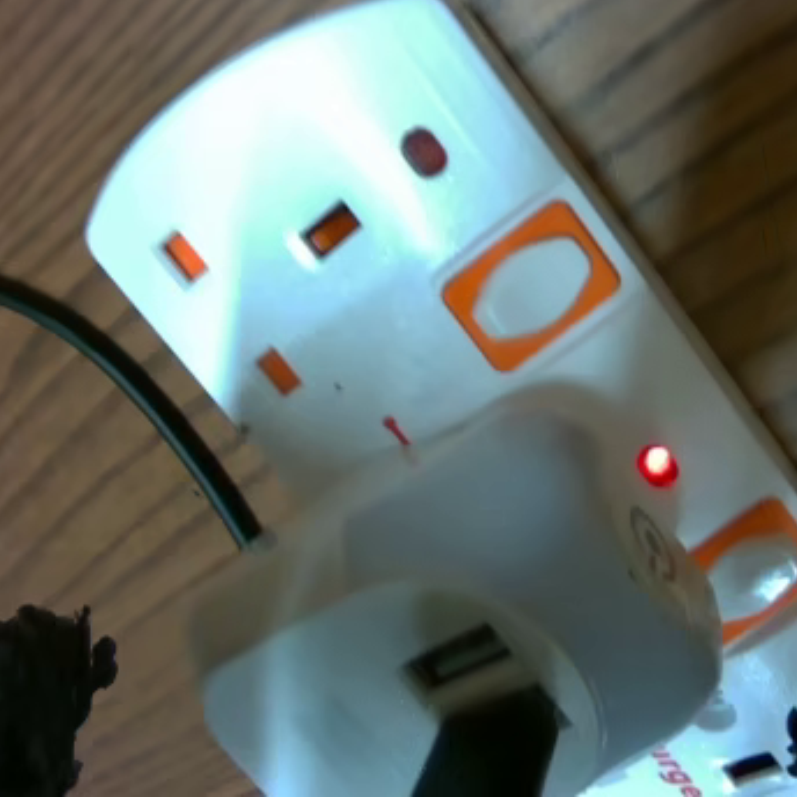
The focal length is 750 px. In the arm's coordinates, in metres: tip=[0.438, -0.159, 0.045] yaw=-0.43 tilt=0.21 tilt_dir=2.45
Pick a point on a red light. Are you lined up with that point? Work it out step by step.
Red light: at (656, 459)
Spot straight below the gripper: (455, 652)
Error right in the picture ≈ 0.024 m
Error up in the picture ≈ 0.017 m
Picture right, in the arm's axes = (cos(yaw), sin(yaw)) = (cos(-0.43), sin(-0.43)) = (0.909, -0.417)
Picture up, in the arm's axes = (-sin(yaw), cos(yaw)) = (0.417, 0.909)
Move = error right × picture right + error up × picture up = 0.024 × (0.909, -0.417) + 0.017 × (0.417, 0.909) = (0.029, 0.005) m
Goal = tip + move = (0.438, -0.159) + (0.029, 0.005) = (0.467, -0.154) m
Distance to move = √(0.029² + 0.005²) = 0.029 m
Lined up (within 0.02 m)? 0.029 ≥ 0.02, so no
